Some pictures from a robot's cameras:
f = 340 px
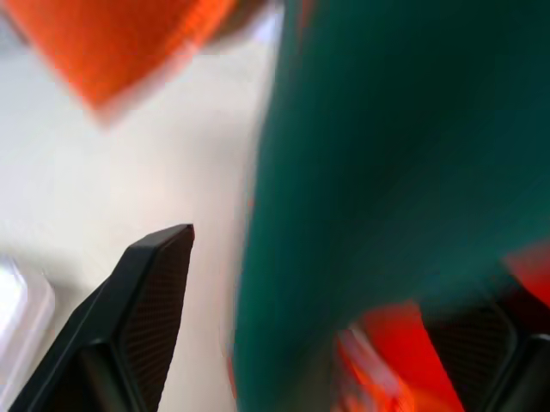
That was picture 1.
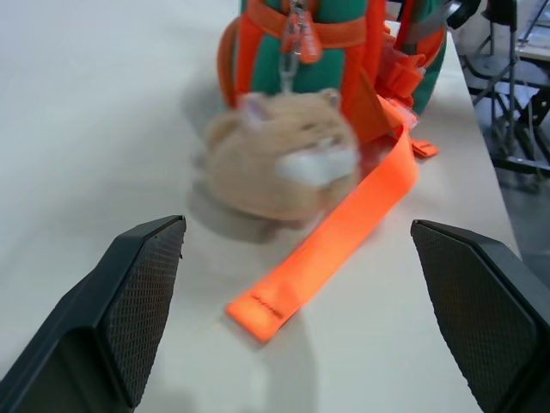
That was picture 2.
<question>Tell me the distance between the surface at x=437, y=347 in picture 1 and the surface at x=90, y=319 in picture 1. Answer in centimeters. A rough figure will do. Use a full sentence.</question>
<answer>The straight-line distance between the surface at x=437, y=347 in picture 1 and the surface at x=90, y=319 in picture 1 is 8 cm.</answer>
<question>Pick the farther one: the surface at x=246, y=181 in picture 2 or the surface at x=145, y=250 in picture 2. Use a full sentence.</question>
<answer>Given the surface at x=246, y=181 in picture 2 and the surface at x=145, y=250 in picture 2, the farther one from the lens is the surface at x=246, y=181 in picture 2.</answer>
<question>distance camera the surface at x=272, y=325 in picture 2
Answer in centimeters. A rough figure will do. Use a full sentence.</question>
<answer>Looking through the camera, the surface at x=272, y=325 in picture 2 is about 16 cm away.</answer>
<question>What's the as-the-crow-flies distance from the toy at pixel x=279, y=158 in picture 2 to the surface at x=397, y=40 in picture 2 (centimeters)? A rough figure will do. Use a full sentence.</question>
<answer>The segment joining the toy at pixel x=279, y=158 in picture 2 and the surface at x=397, y=40 in picture 2 has a length of 16 cm.</answer>
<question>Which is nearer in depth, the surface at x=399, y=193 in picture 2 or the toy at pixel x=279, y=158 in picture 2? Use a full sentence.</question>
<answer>In the depth comparison of the surface at x=399, y=193 in picture 2 and the toy at pixel x=279, y=158 in picture 2, the closer one is the toy at pixel x=279, y=158 in picture 2.</answer>
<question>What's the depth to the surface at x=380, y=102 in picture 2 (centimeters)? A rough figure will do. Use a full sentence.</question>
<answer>The depth of the surface at x=380, y=102 in picture 2 is 24 cm.</answer>
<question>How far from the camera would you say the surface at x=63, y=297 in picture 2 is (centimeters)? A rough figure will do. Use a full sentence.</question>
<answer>The photo places the surface at x=63, y=297 in picture 2 at a depth of 6 cm.</answer>
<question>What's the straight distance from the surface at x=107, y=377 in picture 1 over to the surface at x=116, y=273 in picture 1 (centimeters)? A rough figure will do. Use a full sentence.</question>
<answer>The surface at x=116, y=273 in picture 1 lies at a distance from the surface at x=107, y=377 in picture 1 of about 2 cm.</answer>
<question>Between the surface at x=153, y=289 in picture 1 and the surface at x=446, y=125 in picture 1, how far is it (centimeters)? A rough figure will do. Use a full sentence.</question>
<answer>The direct distance between the surface at x=446, y=125 in picture 1 and the surface at x=153, y=289 in picture 1 works out to 7 cm.</answer>
